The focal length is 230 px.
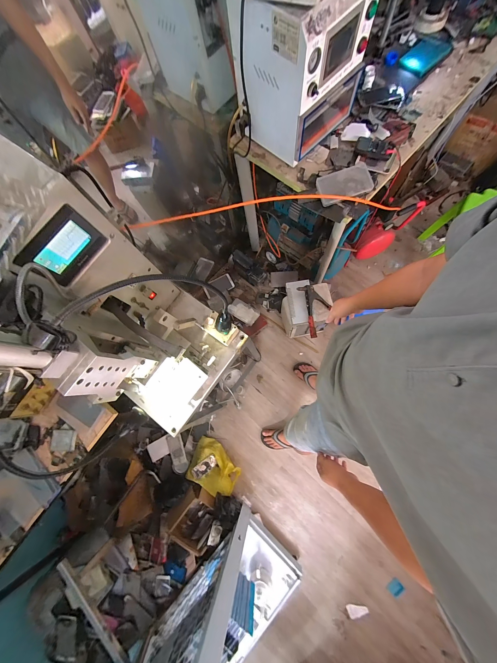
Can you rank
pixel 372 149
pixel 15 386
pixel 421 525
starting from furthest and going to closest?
pixel 372 149
pixel 15 386
pixel 421 525

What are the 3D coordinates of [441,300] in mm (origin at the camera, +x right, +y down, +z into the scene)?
(208, -33, 246)

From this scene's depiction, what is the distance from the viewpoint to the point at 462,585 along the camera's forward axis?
0.612ft

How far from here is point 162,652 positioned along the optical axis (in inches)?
32.27

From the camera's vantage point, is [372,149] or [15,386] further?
[372,149]

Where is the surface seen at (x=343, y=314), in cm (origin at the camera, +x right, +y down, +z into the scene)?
(29.4, -5.4, 71.0)

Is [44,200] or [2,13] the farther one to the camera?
[2,13]

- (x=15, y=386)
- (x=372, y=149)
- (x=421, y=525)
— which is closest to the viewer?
(x=421, y=525)

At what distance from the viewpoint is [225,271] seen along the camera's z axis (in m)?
1.573

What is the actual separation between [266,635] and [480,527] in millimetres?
1646

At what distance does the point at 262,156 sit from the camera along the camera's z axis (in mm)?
873

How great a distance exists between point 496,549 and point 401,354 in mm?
169

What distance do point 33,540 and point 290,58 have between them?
2026mm

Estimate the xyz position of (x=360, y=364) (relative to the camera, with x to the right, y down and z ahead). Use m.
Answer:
(0.188, 0.056, 0.383)

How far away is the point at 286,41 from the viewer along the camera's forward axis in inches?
21.49

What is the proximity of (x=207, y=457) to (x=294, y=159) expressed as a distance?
144.0 centimetres

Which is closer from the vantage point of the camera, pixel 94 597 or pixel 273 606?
pixel 94 597

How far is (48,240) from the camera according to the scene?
1.303ft

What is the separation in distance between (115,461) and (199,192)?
1.801 m

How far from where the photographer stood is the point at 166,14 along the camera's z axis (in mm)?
765

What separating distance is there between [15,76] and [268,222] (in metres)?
1.296

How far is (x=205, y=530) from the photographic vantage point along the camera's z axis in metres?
1.204

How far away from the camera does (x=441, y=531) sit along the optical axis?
0.197m
